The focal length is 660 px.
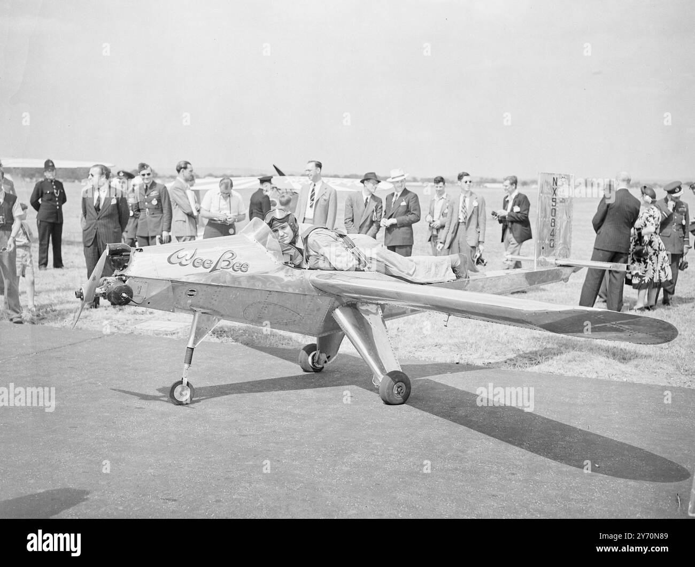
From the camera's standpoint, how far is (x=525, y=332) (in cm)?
967

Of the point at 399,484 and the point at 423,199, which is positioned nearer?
the point at 399,484

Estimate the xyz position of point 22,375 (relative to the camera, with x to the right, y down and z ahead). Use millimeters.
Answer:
(-3448, 979, 7047)

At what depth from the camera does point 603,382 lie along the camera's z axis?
733 cm

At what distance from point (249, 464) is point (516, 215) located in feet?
31.3

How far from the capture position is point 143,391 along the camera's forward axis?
6605 mm

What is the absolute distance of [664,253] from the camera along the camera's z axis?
463 inches

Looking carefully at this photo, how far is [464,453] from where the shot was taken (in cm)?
514

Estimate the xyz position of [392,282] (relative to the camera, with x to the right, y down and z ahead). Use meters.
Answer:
(0.43, -0.01, 6.31)

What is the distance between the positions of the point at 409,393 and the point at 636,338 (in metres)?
2.59

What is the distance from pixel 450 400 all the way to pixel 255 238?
8.18ft

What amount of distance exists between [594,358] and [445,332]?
6.91 feet

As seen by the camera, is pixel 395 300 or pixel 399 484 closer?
pixel 399 484

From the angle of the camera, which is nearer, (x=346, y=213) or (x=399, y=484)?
(x=399, y=484)

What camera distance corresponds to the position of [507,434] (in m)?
5.59

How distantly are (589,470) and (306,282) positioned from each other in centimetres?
299

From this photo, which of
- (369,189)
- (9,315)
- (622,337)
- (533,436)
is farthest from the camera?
(369,189)

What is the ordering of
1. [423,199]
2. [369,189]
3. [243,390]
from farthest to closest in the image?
[423,199] > [369,189] > [243,390]

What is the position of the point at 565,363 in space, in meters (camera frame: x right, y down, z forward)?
(2.67, 0.98, 8.10)

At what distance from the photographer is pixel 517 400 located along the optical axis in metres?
6.55

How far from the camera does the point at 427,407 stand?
20.8ft

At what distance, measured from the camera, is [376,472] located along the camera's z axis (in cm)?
471
